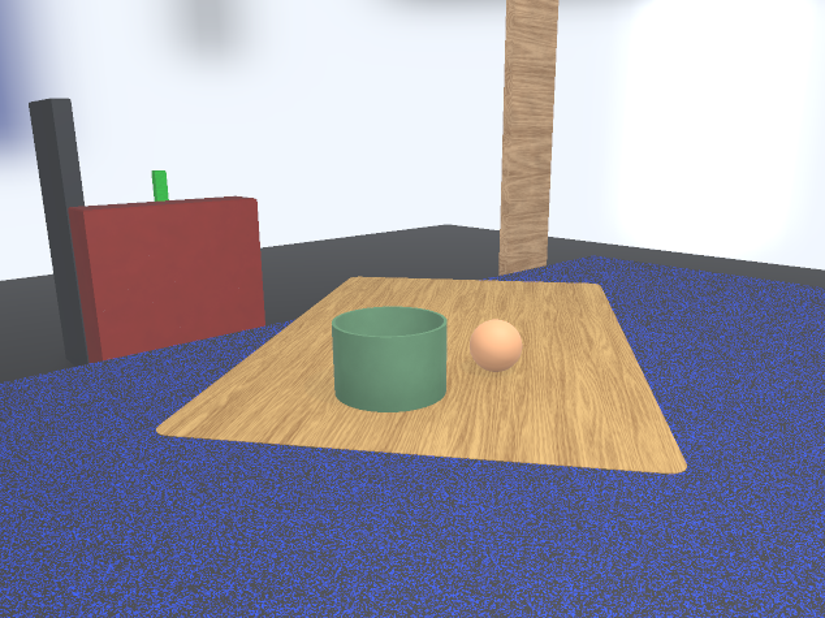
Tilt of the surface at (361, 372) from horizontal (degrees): 89°
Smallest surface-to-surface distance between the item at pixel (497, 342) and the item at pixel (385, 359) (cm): 4 cm
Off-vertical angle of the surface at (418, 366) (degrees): 1°
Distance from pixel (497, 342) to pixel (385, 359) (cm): 14 cm
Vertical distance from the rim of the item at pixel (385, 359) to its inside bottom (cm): 7 cm
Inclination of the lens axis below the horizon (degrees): 14°
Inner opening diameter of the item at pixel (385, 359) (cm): 11 cm
